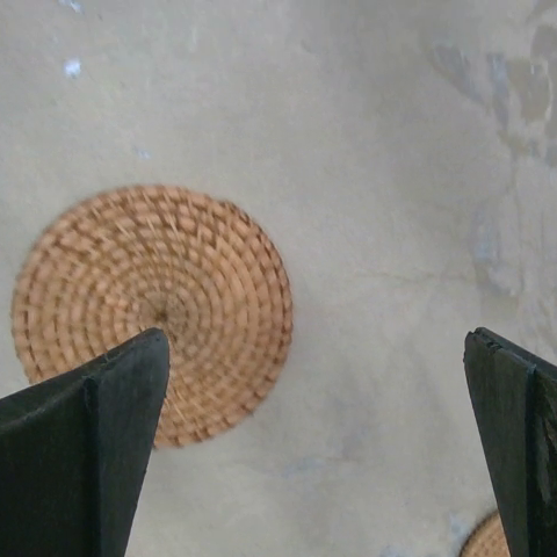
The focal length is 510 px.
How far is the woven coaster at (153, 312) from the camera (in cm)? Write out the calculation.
Physical span ~ 11.0 cm
Opposite edges: (33, 245), (282, 369)
Span in the image = sqrt((282 - 33)**2 + (369 - 245)**2) = 278 px
Depth = focal length * physical span / span in the image = 510 * 11.0 / 278 = 20.2 cm
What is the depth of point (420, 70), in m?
0.213
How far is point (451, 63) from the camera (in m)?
0.216
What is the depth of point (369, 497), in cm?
24.3
